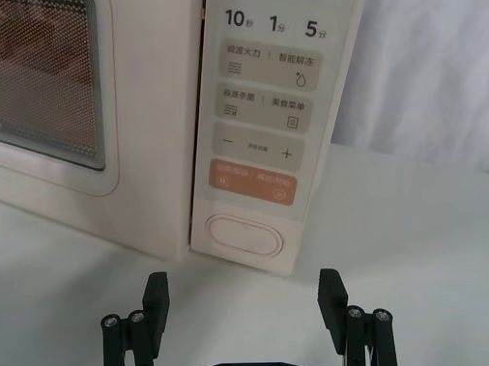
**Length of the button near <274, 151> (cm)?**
6

